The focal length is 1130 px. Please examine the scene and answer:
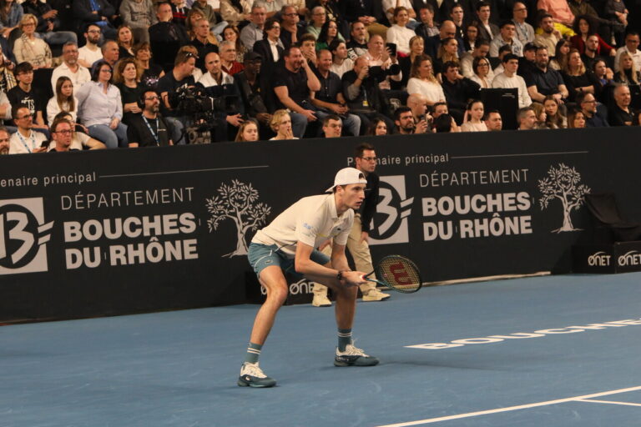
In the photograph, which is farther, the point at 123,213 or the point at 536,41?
the point at 536,41

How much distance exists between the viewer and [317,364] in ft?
31.6

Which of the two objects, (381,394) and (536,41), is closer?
(381,394)

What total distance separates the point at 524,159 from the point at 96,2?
23.1ft

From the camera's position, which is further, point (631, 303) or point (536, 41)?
point (536, 41)

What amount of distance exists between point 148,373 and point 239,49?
9.40 meters

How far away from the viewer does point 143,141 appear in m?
14.9

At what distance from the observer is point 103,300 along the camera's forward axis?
13.5 metres

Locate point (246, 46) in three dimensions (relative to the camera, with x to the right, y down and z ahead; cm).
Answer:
(-119, -269, 1809)

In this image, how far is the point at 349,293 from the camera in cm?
925

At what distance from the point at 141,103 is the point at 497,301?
17.9ft

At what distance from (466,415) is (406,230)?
8251 millimetres

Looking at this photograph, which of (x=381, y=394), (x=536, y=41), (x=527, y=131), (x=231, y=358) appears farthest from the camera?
(x=536, y=41)

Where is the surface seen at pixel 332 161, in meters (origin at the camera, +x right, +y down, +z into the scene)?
(0.16, -0.68, 14.78)

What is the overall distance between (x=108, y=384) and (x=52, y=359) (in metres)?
1.71

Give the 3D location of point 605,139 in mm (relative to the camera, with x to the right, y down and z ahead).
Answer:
(4287, -1111, 16938)

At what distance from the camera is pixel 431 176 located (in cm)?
1552

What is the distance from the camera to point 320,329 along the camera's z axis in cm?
1181

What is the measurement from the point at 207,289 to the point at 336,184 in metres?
5.54

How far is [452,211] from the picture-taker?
15695 mm

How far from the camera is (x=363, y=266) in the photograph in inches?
558

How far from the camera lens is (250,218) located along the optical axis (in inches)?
561

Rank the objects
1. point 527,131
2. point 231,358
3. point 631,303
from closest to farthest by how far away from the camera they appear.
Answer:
point 231,358, point 631,303, point 527,131
